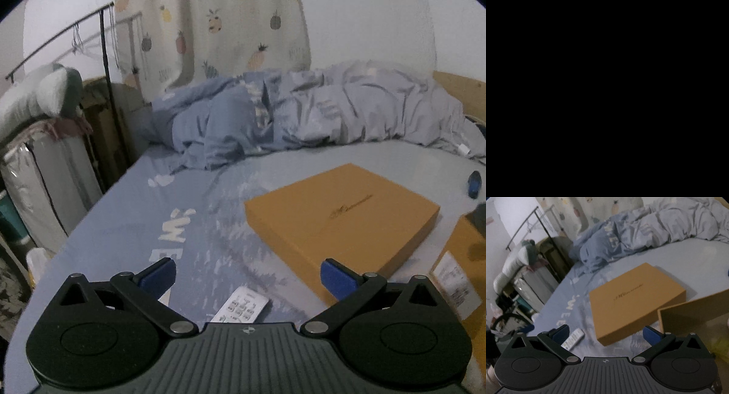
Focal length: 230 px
The camera depth at the point at x=370, y=57 is 102 centimeters.
The depth of the crumpled blue duvet at x=303, y=112 is 75 centimeters.
Straight-line distance, the white remote control at x=243, y=308 to the flat orange box at x=343, y=212: 21 centimeters.
